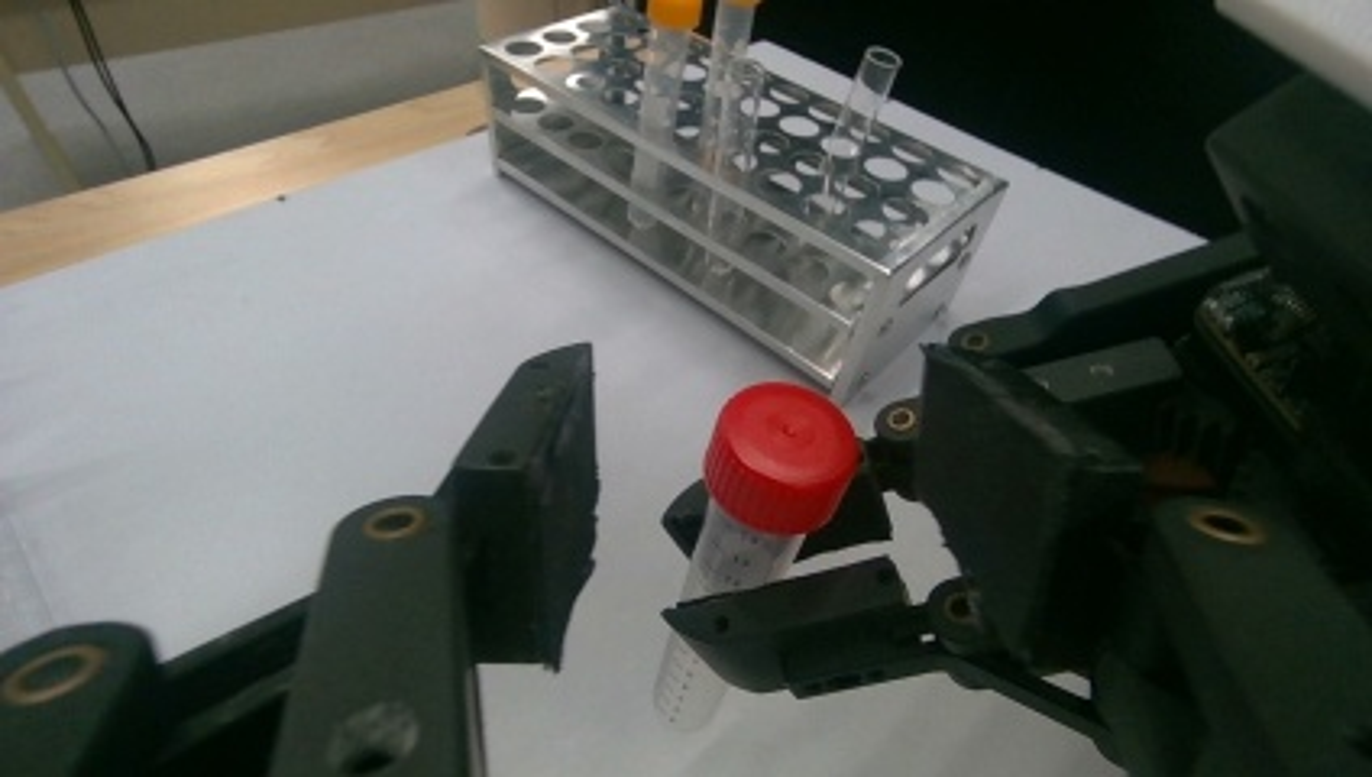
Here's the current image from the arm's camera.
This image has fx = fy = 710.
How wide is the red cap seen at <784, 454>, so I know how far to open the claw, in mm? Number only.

20

